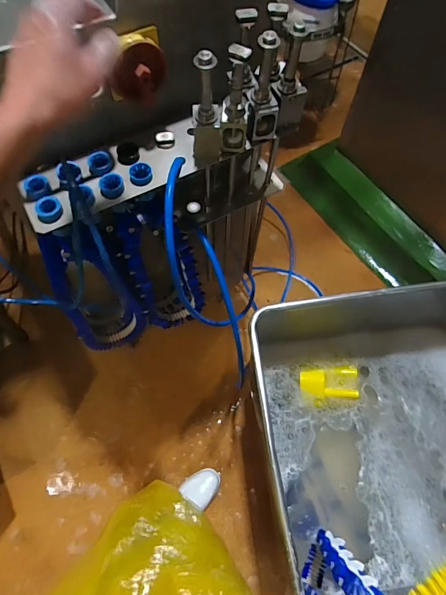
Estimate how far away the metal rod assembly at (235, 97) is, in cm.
57.1
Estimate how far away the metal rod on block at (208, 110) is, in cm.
57.6
